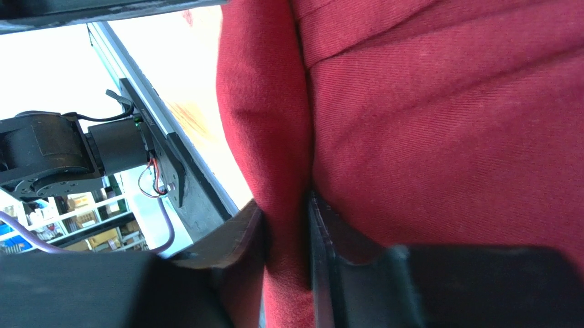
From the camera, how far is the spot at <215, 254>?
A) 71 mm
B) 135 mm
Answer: A)
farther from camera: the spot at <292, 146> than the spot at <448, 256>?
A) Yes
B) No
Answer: A)
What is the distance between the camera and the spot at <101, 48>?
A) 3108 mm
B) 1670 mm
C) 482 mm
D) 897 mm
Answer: C)
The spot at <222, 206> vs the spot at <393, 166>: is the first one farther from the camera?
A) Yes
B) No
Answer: A)
